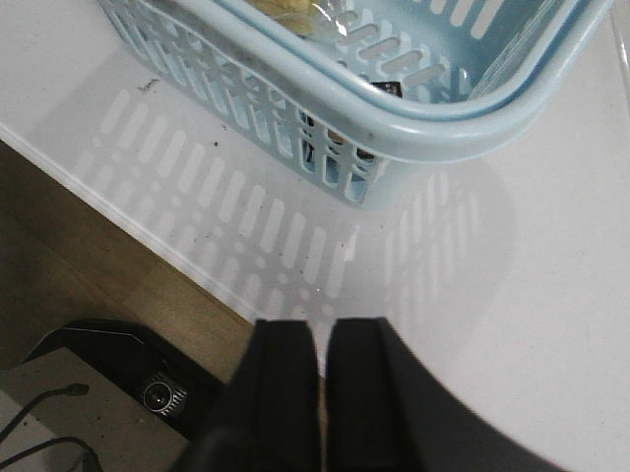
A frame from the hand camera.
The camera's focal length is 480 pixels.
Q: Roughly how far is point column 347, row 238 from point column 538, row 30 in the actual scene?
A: About 7.7 inches
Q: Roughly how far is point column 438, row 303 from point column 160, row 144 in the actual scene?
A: About 9.6 inches
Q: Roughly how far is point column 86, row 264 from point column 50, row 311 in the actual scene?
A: About 5.0 inches
